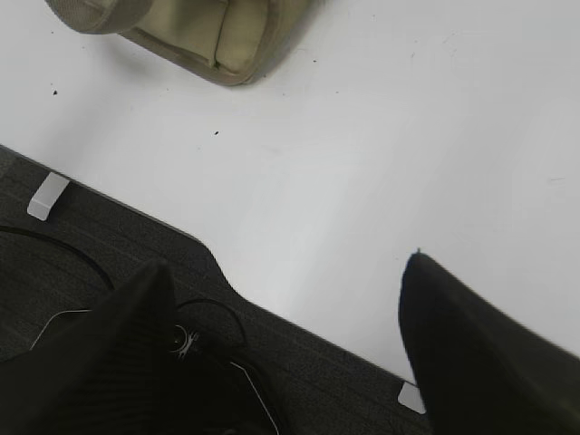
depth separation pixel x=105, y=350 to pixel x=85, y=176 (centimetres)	25.8
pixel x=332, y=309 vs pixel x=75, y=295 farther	pixel x=75, y=295
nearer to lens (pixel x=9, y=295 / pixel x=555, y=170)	pixel x=555, y=170
